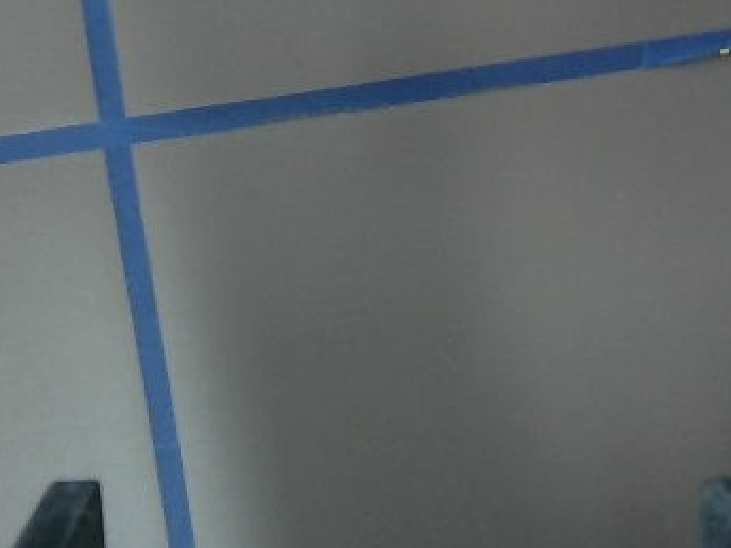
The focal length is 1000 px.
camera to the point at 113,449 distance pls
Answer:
About 37 cm.
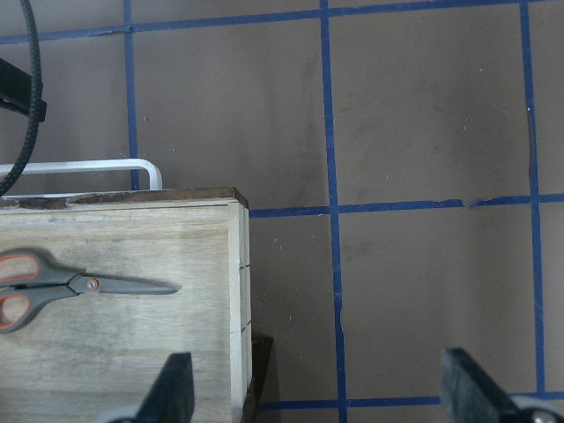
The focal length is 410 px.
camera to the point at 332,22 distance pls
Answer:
About 49 cm.
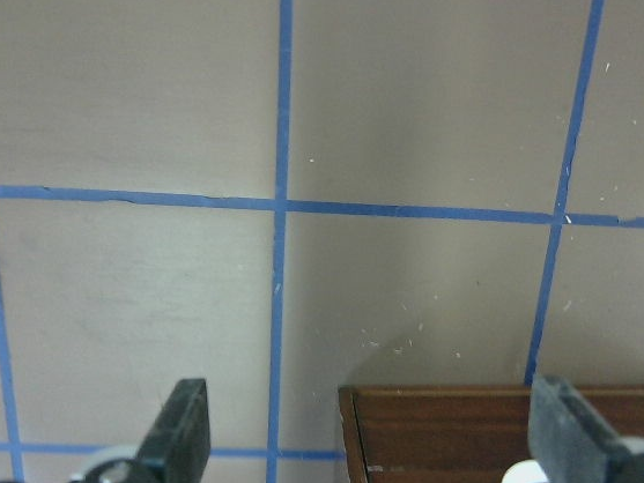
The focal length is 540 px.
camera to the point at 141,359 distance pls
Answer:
About 48 cm.
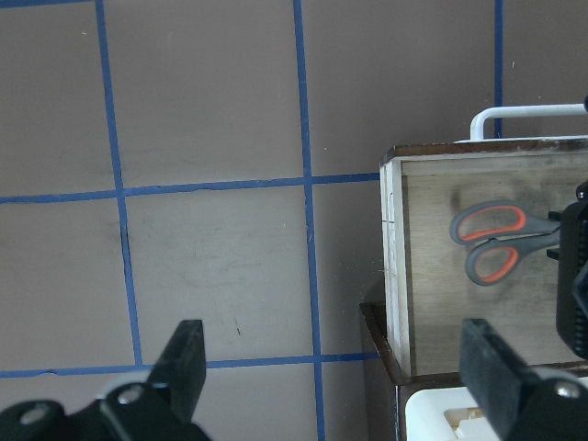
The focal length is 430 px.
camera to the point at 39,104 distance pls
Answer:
About 53 cm.
